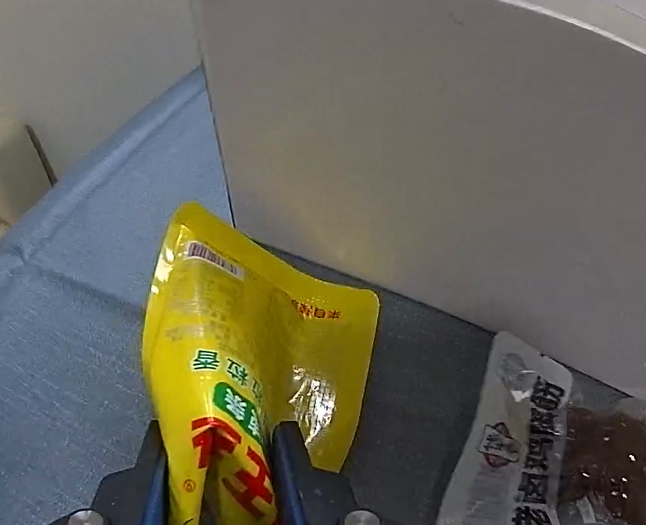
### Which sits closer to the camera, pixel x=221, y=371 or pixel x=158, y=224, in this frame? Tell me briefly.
Pixel x=221, y=371 sits closer.

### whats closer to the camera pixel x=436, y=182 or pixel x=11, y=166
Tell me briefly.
Pixel x=436, y=182 is closer.

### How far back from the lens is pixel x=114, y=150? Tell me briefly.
It's 26.2 cm away.

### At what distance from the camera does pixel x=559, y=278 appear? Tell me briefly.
I'd say 13.7 cm.

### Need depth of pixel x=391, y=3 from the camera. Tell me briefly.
It's roughly 10.4 cm from the lens.

